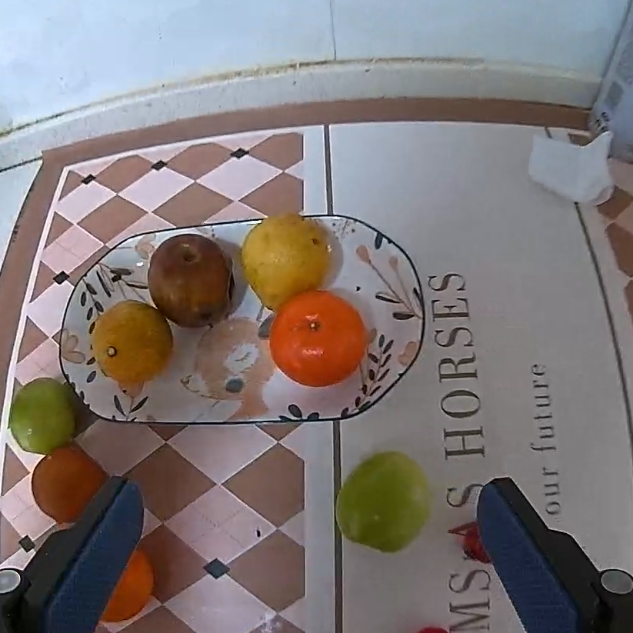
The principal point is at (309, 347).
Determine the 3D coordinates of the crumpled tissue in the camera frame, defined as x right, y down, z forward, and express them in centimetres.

(24.8, -17.4, 36.6)

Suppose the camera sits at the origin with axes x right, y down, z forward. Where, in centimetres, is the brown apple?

(-7.8, -4.9, 31.0)

